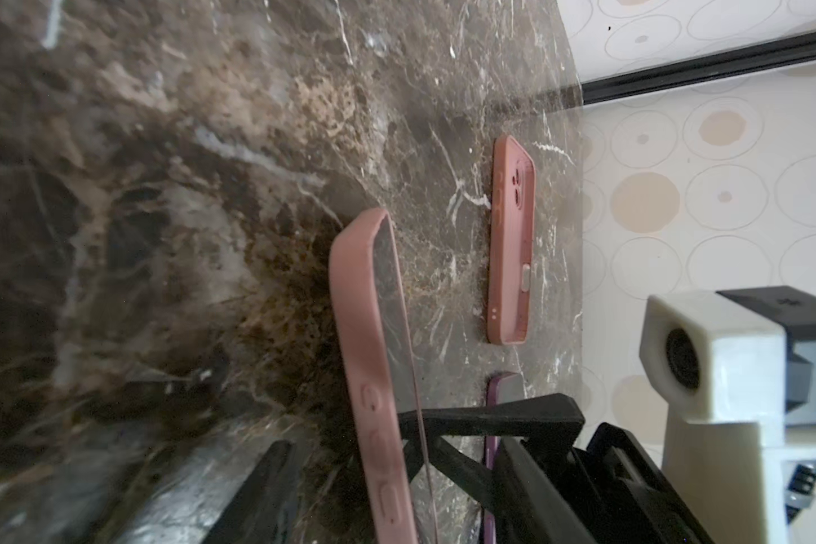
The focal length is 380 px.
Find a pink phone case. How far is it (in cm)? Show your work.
Position in the image: (506, 149)
Edge pixels: (507, 343), (516, 141)
Apparent size = √((516 − 507)² + (343 − 141)²) = 202 px
Real size ≈ 15.5 cm
Distance = focal length × real size ÷ apparent size = 380 × 15.5 ÷ 202 = 29.2 cm
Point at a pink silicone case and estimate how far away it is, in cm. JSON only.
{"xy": [394, 510], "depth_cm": 9.4}
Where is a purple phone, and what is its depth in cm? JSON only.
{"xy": [506, 383], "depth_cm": 29.1}
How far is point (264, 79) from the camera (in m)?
0.116
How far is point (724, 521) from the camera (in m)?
0.118
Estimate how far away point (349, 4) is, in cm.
15.0
